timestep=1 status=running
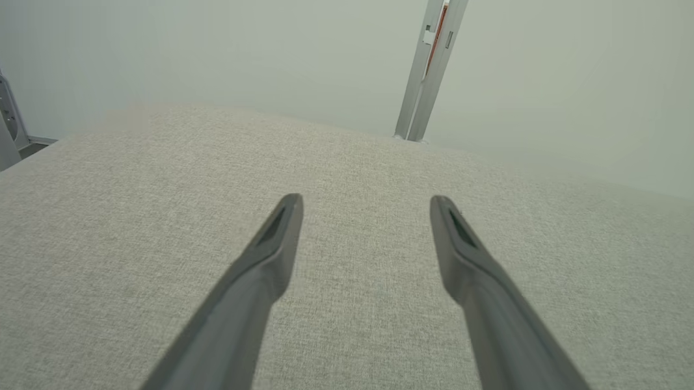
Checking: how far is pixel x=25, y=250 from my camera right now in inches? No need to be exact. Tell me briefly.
Close to 9 in.

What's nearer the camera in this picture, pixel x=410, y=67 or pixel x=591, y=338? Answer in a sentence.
Pixel x=591, y=338 is nearer.

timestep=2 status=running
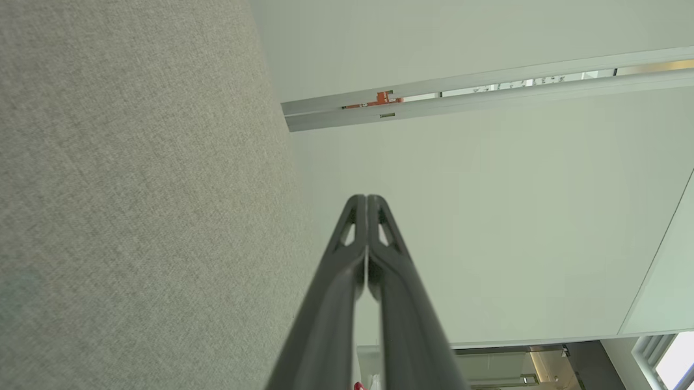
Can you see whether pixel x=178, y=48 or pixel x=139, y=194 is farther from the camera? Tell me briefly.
Probably pixel x=178, y=48.

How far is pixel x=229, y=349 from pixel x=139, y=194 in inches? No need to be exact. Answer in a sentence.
They're about 5 in apart.

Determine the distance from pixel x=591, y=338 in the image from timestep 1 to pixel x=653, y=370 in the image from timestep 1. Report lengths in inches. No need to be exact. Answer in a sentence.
It's about 2 in.

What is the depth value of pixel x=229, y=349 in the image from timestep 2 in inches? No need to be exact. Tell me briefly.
About 10 in from the camera.

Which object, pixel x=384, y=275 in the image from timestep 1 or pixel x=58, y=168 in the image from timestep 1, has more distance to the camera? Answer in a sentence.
Pixel x=58, y=168 in the image from timestep 1 is more distant.

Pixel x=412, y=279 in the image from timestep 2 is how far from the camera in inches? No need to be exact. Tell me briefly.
Estimated at 3 in.

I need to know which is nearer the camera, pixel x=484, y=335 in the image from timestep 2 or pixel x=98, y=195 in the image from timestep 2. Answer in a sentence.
It's pixel x=98, y=195 in the image from timestep 2.

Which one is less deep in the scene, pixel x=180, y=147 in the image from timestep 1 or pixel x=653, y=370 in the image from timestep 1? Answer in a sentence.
Pretty sure it's pixel x=653, y=370 in the image from timestep 1.

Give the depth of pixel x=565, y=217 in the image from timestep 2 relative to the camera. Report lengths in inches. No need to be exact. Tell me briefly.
33 in.

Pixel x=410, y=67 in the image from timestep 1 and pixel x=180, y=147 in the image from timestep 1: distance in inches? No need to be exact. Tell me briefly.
~22 in

